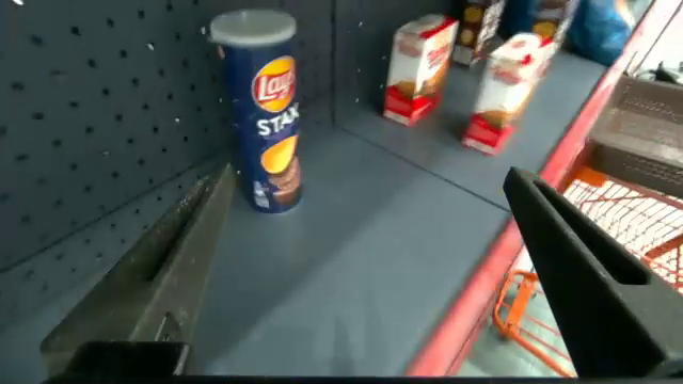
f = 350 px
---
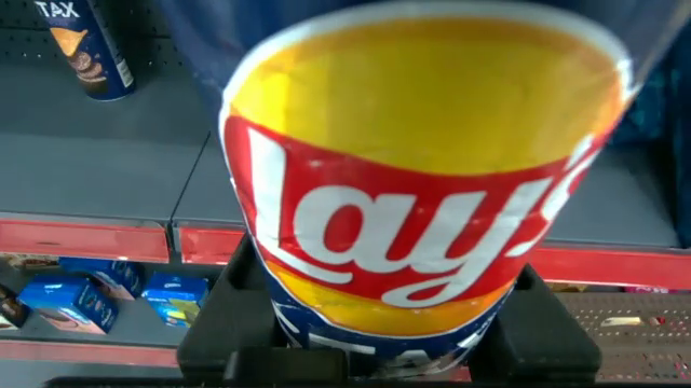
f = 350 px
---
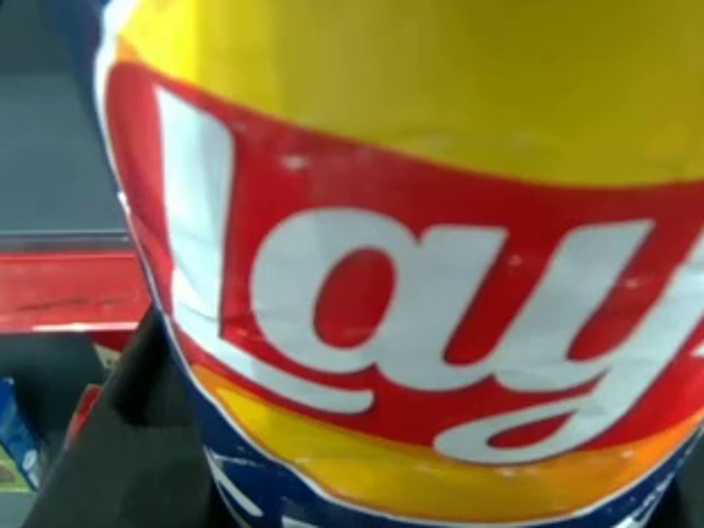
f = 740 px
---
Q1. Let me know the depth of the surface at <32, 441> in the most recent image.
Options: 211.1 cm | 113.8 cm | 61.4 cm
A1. 61.4 cm

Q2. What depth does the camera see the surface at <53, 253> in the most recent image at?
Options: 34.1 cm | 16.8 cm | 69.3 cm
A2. 34.1 cm

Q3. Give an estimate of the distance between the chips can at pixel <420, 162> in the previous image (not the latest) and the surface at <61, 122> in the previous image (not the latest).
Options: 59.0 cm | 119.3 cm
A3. 59.0 cm

